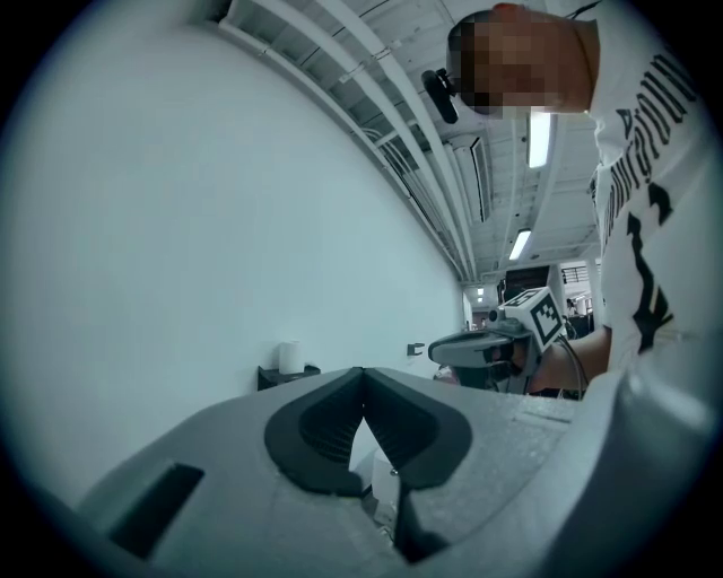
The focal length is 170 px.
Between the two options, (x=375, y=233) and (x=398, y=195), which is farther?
(x=398, y=195)

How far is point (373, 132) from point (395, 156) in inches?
11.70

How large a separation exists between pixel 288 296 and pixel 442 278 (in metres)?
2.601

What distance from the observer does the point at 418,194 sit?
5.540ft

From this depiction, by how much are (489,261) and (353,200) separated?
4386 millimetres

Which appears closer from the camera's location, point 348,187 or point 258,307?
point 258,307

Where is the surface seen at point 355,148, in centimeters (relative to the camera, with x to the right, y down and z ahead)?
(-5.8, -103.8, 106.8)

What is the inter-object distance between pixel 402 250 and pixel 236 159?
1335 mm

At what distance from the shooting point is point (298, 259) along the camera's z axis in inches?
25.70

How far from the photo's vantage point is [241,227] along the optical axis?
1.559 ft

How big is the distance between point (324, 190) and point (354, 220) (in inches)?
9.77

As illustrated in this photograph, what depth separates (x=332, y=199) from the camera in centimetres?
84.0

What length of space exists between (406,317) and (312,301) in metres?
0.932

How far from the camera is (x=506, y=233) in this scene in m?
2.261

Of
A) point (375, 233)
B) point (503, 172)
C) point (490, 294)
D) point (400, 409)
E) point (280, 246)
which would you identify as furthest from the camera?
point (490, 294)

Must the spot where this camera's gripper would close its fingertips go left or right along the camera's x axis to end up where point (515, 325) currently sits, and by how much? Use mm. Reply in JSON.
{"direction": "right", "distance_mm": 191}

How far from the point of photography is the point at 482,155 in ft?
3.816

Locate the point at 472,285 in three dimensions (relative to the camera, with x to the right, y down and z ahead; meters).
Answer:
(3.356, -0.060, 4.699)

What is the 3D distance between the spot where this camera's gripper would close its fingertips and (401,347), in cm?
128.6

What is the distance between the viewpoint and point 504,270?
3911 millimetres

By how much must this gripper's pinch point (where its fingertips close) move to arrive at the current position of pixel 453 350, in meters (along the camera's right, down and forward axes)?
(0.121, 0.037, 0.109)

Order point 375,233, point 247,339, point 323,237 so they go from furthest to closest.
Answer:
1. point 375,233
2. point 323,237
3. point 247,339

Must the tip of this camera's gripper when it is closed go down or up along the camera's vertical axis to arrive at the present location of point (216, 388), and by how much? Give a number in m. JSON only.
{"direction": "down", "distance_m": 0.241}

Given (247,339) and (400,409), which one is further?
(247,339)

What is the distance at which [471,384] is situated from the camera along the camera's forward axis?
22.2 centimetres

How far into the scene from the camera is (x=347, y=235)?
2.972 ft

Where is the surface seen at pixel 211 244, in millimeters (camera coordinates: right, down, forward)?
(-448, -127, 401)
